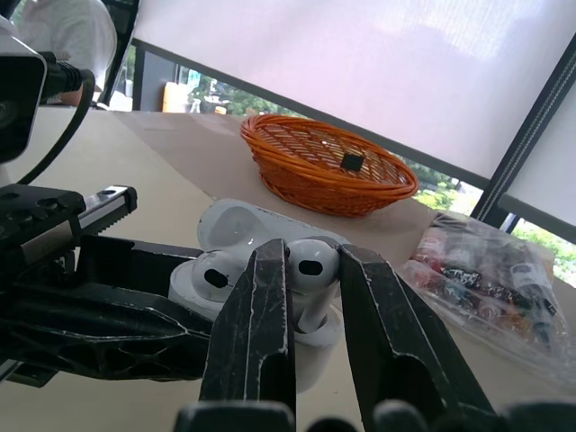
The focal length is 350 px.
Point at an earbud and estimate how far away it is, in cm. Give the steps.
Pixel: (217, 270)
Endpoints: (203, 296), (226, 252)
Apparent size = √((226 - 203)² + (296 - 252)²) = 50 px
True size ≈ 1.5 cm
Distance from the camera = focal length × true size / apparent size = 350 × 1.5 / 50 = 10.5 cm
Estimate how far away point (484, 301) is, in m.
0.341
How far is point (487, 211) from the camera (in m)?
0.678
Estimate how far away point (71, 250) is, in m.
0.124
